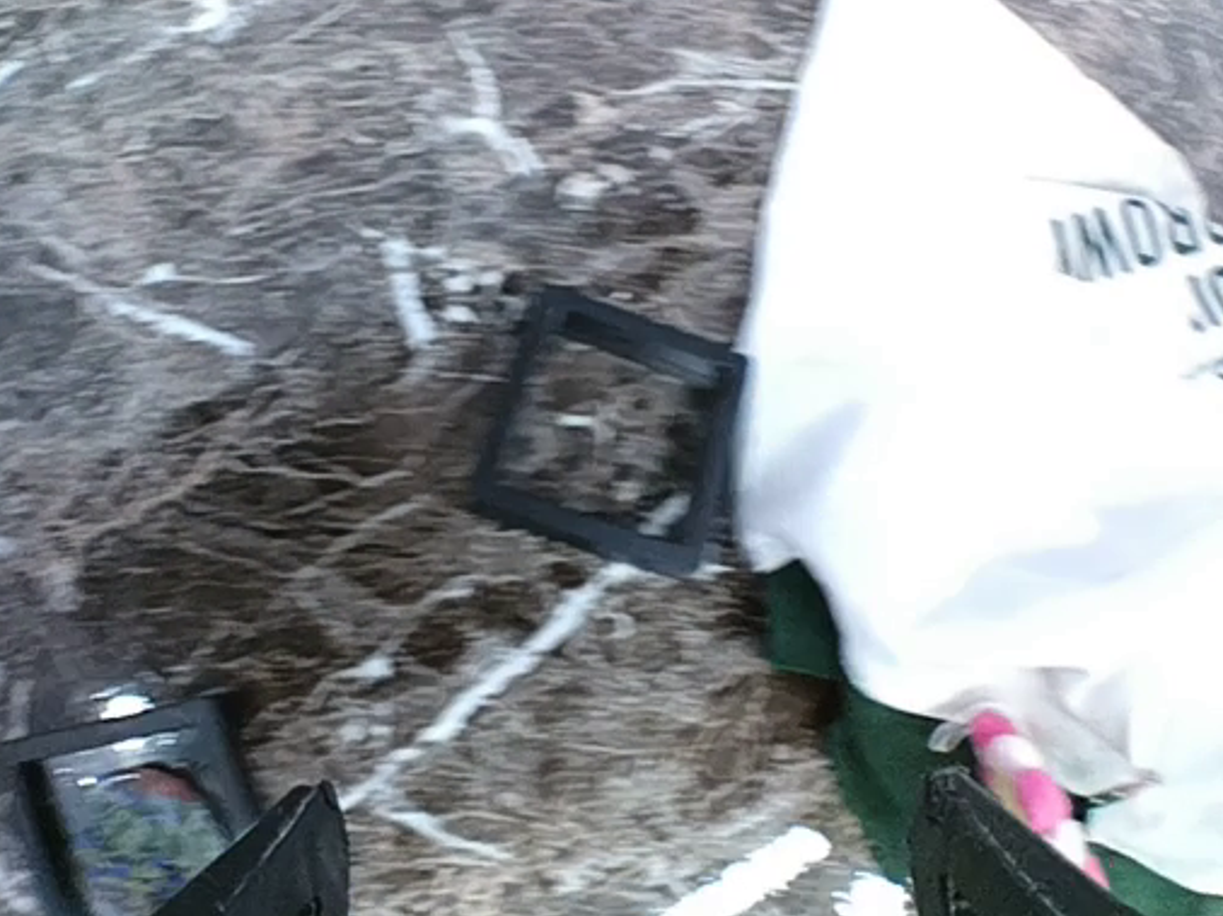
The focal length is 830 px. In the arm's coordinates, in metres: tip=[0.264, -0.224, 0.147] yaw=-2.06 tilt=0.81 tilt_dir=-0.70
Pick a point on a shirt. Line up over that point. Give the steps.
Shirt: at (1042, 428)
Going straight down, the gripper lands at: (507, 768)
Error right in the picture: about 0.165 m
Error up in the picture: about 0.095 m
Picture right, in the arm's axes = (cos(yaw), sin(yaw)) = (cos(-2.06), sin(-2.06)) = (-0.470, -0.883)
Picture up, in the arm's axes = (-sin(yaw), cos(yaw)) = (0.883, -0.470)
Move = error right * picture right + error up * picture up = 0.165 * (-0.470, -0.883) + 0.095 * (0.883, -0.470) = (0.006, -0.190) m
New position = tip + move = (0.264, -0.224) + (0.006, -0.190) = (0.270, -0.414) m
Distance to move = sqrt(0.006^2 + (-0.190)^2) = 0.190 m
Lined up before the move (within 0.02 m)? 0.190 >= 0.02, so no
